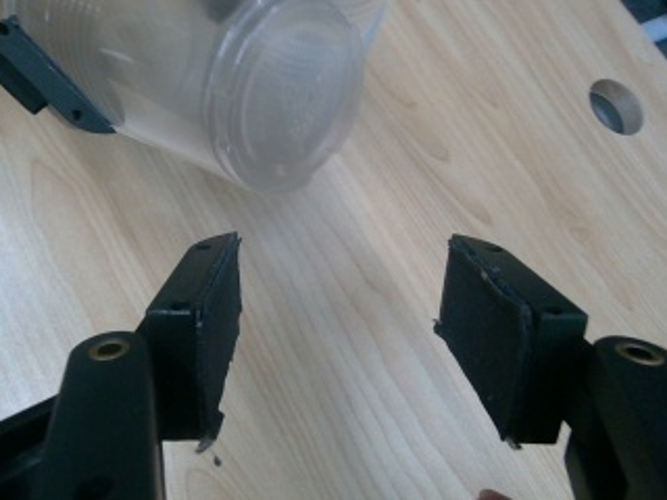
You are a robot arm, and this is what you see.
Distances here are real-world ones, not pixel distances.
the spot at (661, 32) to the spot at (134, 315) dist ... 1.73 m
farther item, the spot at (657, 255) vs the spot at (55, 140) ... The spot at (657, 255)
sensor-to-spot at (134, 315) distance ... 0.22 m
far object the spot at (661, 32) vs the spot at (234, 88) ... The spot at (661, 32)
the spot at (286, 459) camera depth ... 0.22 m
